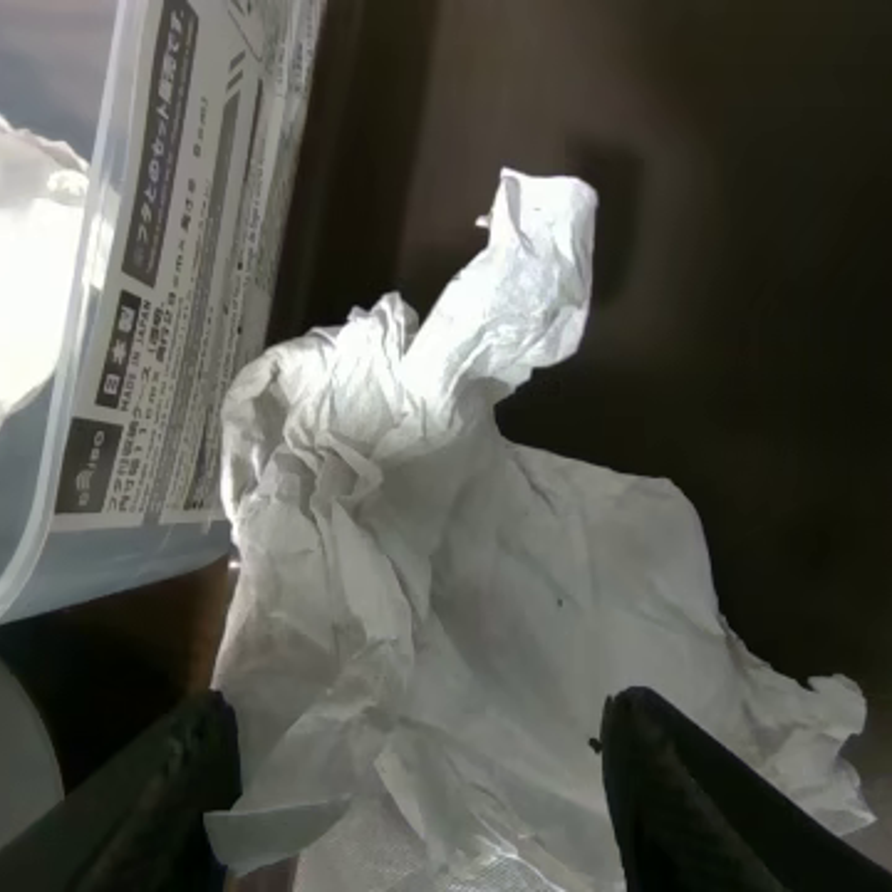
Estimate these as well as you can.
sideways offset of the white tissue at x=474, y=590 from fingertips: 1 centimeter right
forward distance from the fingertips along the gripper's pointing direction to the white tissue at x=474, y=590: 2 centimeters
